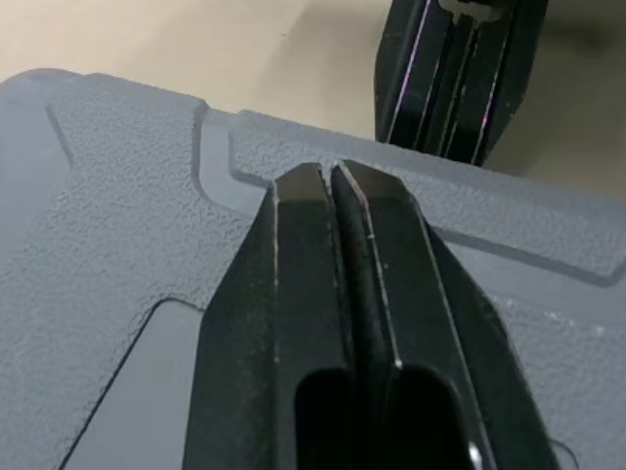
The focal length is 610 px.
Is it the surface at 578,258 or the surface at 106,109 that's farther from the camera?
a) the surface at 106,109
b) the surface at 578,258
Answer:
a
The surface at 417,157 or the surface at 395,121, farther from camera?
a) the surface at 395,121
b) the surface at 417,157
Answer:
a
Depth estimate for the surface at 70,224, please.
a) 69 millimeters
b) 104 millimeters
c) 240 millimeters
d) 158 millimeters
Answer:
b
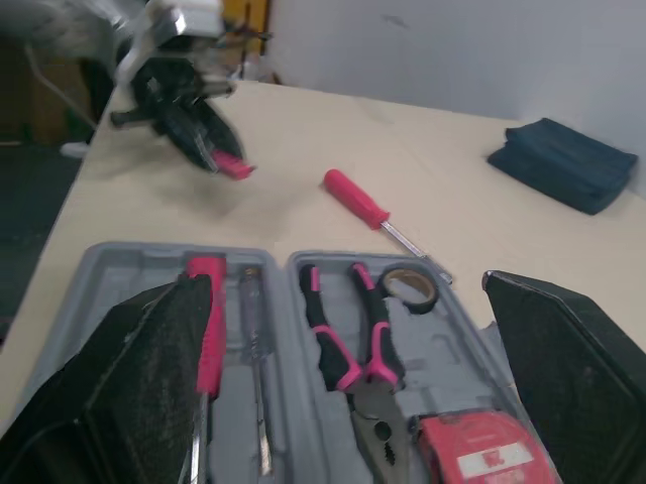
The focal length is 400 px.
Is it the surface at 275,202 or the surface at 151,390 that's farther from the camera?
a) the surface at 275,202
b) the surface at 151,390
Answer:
a
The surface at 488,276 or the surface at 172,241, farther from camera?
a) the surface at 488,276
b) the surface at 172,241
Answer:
b
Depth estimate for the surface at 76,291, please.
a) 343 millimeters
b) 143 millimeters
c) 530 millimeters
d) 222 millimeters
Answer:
d
